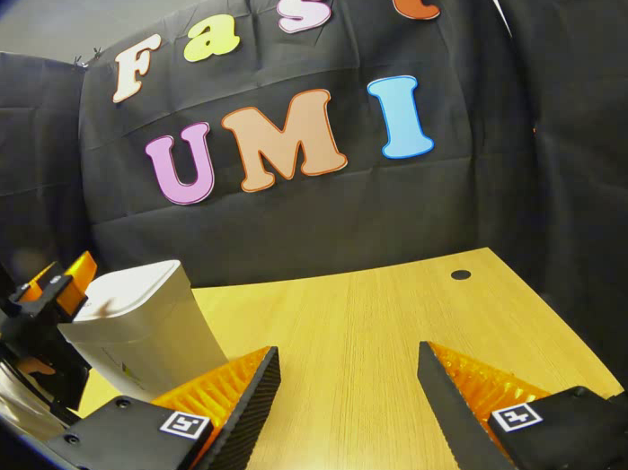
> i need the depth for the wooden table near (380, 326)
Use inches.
Approximately 21.3 in
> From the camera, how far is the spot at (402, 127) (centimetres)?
Approximately 79.1 cm
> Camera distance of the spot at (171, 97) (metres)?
Approximately 0.881 m
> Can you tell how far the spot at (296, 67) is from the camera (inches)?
Approximately 31.5 in
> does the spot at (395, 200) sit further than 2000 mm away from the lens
No
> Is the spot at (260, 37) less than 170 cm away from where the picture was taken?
Yes
